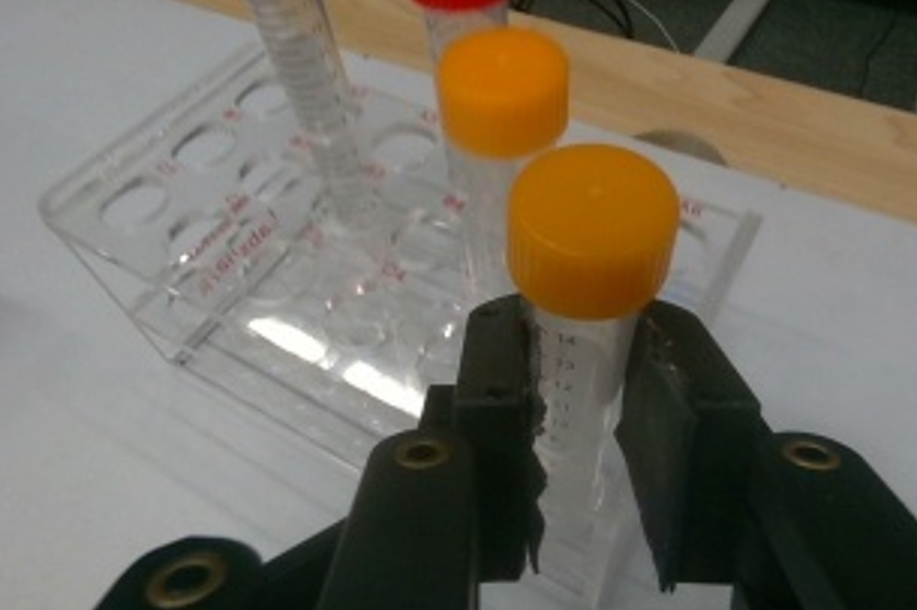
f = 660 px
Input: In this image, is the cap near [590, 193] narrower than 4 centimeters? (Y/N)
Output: Y
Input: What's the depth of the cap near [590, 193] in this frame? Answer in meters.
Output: 0.071
